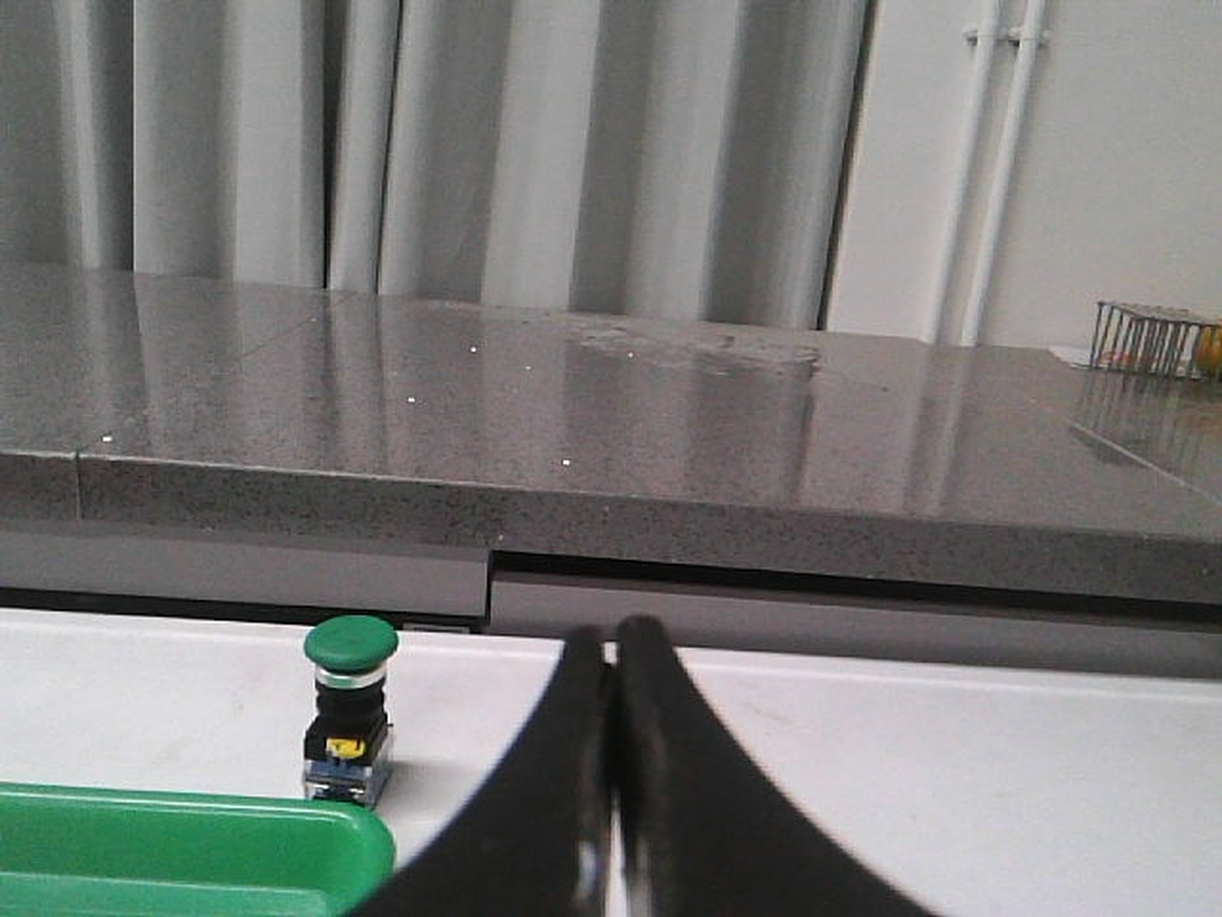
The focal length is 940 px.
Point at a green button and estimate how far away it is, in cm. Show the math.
Location: (354, 640)
Edge pixels: (306, 643), (396, 643)
Size in pixels = 396 - 306 = 90 px
Actual size ≈ 3.6 cm
Distance from the camera = focal length · actual size / size in pixels = 940 · 3.6 / 90 = 37.6 cm
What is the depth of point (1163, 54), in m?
1.060
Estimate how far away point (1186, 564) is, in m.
0.551
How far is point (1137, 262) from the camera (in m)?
1.125
